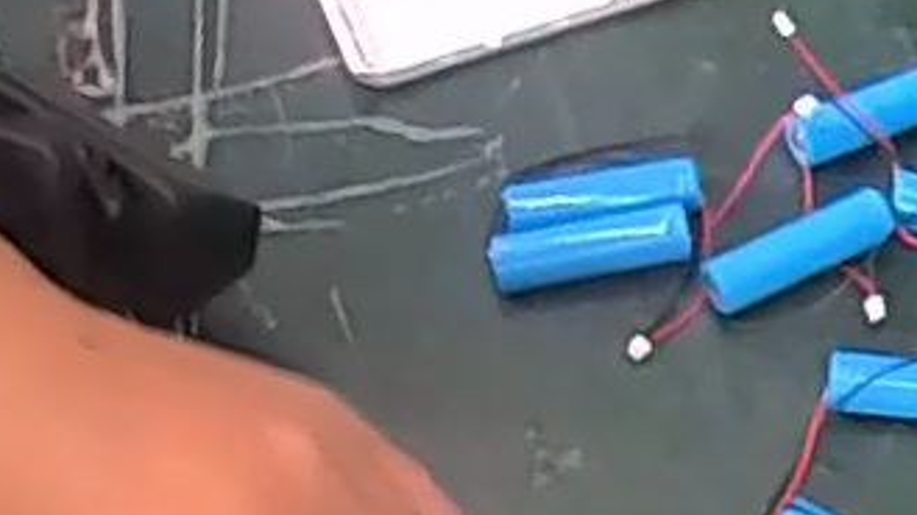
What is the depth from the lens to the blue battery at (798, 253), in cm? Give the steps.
Edge pixels: (707, 296), (892, 211)
True span across the line of sight: about 5.1 cm
Span in the image = sqrt((892 - 707)^2 + (296 - 211)^2) = 204 px
Focal length: about 1590 px
Distance = focal length * true span / span in the image = 1590 * 5.1 / 204 = 39.7 cm
